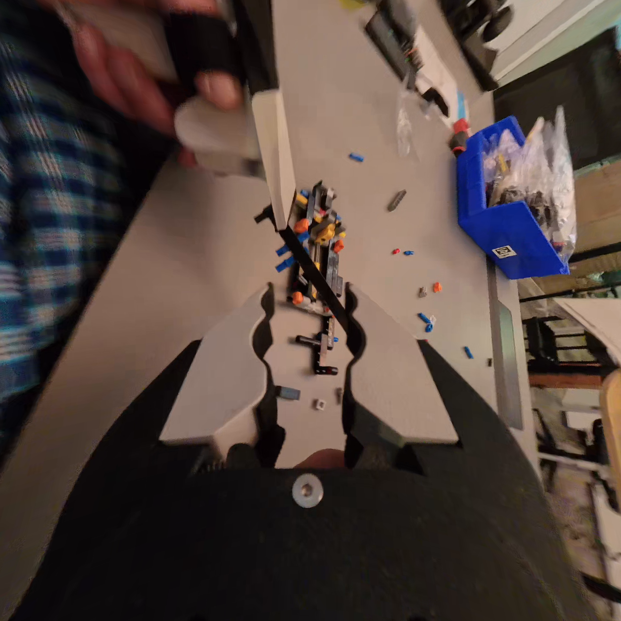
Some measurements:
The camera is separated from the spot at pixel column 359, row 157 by 13 inches.
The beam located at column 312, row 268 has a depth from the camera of 7 inches.
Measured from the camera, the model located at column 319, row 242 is 10 inches away.
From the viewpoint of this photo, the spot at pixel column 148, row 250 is 7 inches away.
